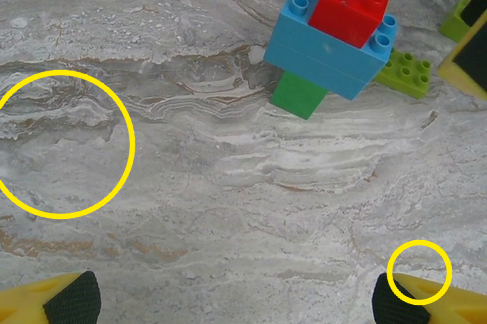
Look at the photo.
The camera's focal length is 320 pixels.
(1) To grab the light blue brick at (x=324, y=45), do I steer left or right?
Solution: right
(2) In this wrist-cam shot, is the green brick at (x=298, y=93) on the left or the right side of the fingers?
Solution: right
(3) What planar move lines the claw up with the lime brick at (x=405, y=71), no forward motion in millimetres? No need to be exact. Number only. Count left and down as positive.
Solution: (-139, -33)
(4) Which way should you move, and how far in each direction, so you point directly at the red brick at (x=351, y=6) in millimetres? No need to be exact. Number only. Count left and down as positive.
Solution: (-56, -77)
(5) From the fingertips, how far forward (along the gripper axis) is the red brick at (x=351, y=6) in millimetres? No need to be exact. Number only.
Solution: 103
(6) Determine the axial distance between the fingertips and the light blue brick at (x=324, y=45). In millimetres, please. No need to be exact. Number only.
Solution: 119
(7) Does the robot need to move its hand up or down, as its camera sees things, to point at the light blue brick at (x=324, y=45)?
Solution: up
